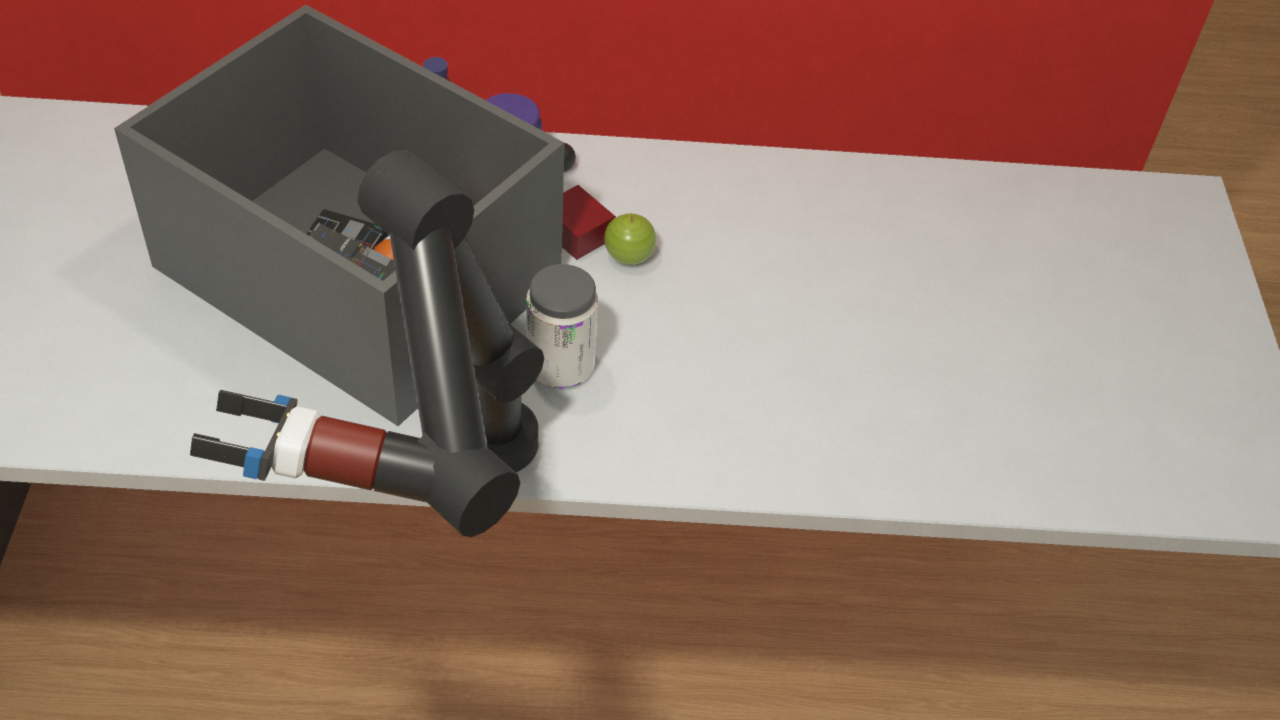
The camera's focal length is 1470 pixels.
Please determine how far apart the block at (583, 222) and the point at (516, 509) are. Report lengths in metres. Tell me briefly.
I'd say 0.40 metres.
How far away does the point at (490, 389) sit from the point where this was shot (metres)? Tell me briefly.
Roughly 1.50 metres from the viewpoint.
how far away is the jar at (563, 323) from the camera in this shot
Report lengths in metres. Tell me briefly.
It's about 1.62 metres away.
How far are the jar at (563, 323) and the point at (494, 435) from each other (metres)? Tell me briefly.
Around 0.14 metres.
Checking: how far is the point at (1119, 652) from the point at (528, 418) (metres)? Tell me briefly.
1.26 metres or so.
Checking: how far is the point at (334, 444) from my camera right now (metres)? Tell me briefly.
Roughly 1.23 metres from the viewpoint.
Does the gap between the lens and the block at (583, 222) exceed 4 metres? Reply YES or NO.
NO
